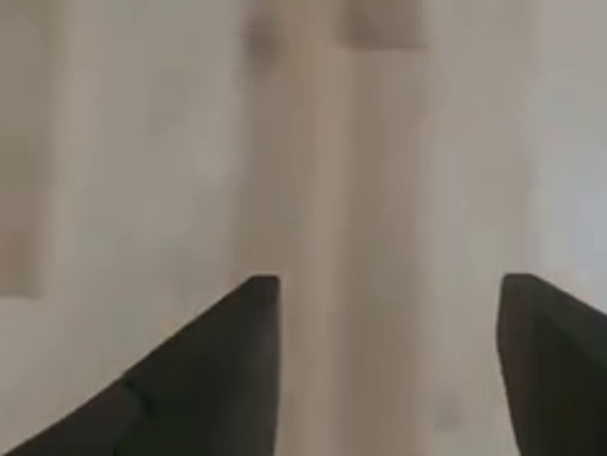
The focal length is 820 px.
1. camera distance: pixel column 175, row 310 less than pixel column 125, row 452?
no
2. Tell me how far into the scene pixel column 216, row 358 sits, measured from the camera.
80 millimeters
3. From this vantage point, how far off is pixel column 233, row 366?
79 millimeters
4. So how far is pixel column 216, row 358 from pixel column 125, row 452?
18 millimeters
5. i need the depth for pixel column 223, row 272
365 millimeters
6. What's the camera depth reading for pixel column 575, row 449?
84 millimeters
